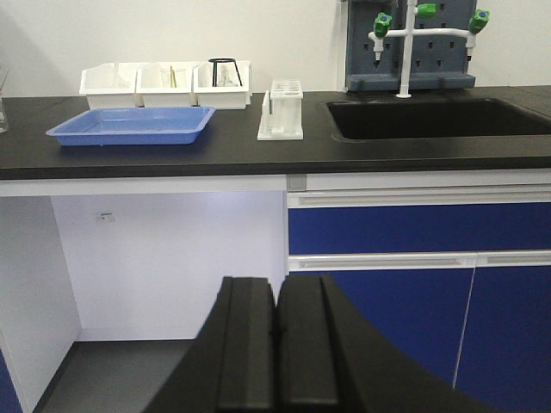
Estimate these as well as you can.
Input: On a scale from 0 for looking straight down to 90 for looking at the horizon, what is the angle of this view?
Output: 64°
